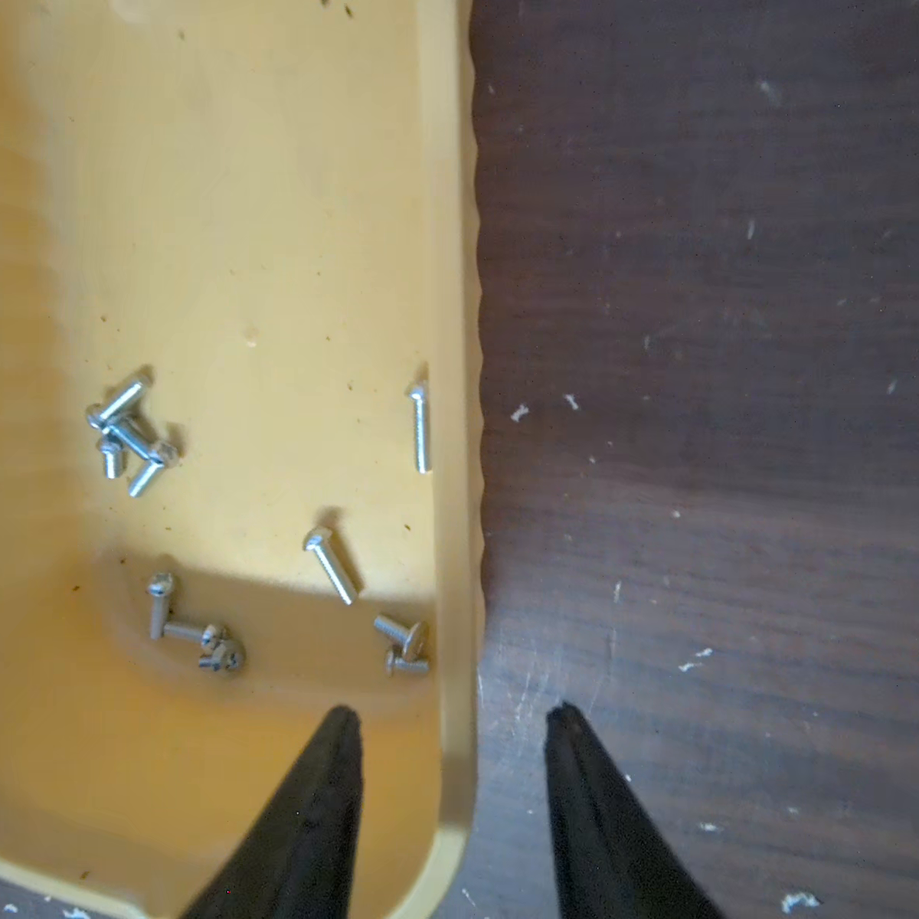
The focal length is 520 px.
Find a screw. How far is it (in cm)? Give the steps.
Position in the image: (319, 541)
Opposite edges: (311, 530), (357, 594)
Size in pixels = √((357 − 311)² + (594 − 530)²) = 79 px
Real size ≈ 2.4 cm
Depth = focal length × real size / size in pixels = 520 × 2.4 / 79 = 15.8 cm
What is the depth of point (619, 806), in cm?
7.0
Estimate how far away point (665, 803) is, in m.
0.149
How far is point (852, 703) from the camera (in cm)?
13.2
